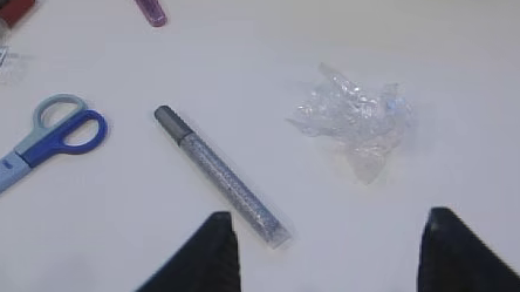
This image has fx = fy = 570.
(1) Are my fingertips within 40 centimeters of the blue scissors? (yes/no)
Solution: yes
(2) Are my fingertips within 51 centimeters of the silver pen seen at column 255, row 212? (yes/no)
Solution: yes
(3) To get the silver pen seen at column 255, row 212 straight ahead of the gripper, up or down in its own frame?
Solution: down
